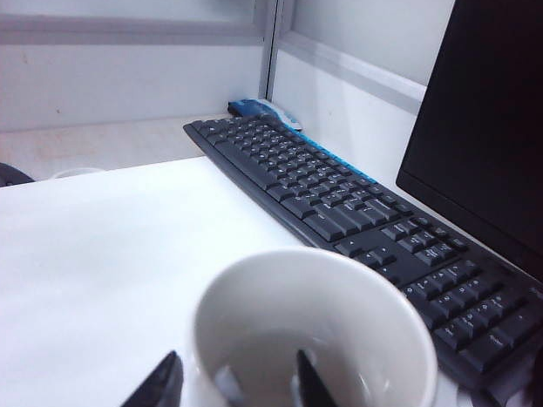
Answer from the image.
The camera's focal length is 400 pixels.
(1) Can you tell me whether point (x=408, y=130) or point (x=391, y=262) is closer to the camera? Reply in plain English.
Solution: Looks like point (x=391, y=262).
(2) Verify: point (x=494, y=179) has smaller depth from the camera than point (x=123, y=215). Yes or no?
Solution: yes
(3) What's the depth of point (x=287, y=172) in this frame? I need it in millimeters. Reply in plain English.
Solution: About 427 millimeters from the camera.
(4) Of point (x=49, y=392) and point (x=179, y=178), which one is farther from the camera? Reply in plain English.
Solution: Looks like point (x=179, y=178).
